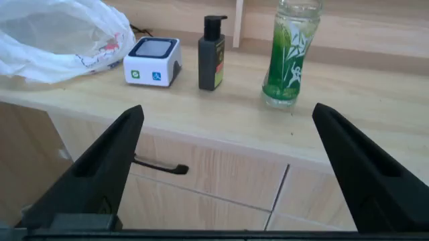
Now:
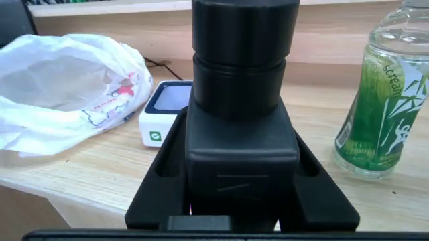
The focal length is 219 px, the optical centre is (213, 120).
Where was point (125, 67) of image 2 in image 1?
[112, 27]
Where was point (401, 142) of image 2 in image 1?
[296, 80]
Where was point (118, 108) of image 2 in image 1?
[106, 55]
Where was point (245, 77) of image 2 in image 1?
moved
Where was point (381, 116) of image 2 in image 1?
[281, 59]
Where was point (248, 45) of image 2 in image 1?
moved
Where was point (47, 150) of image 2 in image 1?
[47, 79]
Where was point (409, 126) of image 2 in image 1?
[299, 68]
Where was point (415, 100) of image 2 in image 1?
[299, 48]
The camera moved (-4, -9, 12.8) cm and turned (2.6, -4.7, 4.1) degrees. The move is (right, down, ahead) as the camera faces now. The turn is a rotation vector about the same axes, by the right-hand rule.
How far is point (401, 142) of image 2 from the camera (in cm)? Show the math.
Match in image 1: (296, 80)
Lens distortion: small
With the camera's turn undone = (296, 80) rotated by (-2.6, 4.7, -4.1) degrees = (314, 82)
Shift in x = 314 − 401 = -87 px
Pixels from centre = 314 − 213 = 101 px
Depth = (focal length × move right − pixels from centre × move ahead) / shift = (219 × (-4) − 101 × 12.8) / (-87) = (-876 − 1292.8) / (-87) = -2168.8 / (-87) = 24.9 cm
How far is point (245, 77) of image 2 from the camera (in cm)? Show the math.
Match in image 1: it moved, so can't triangulate
Depth by eye ≈ 7.0 cm
